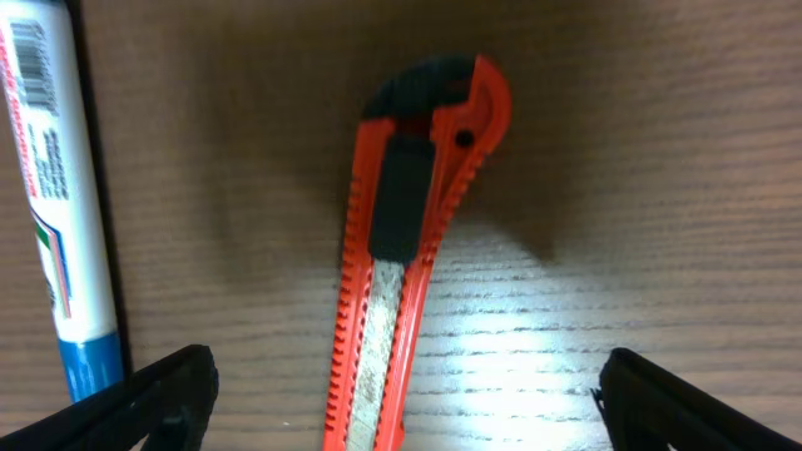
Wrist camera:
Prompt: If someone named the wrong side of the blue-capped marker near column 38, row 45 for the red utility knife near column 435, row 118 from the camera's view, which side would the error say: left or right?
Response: left

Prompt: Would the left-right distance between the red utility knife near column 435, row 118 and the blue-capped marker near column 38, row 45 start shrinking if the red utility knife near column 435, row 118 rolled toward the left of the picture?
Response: yes

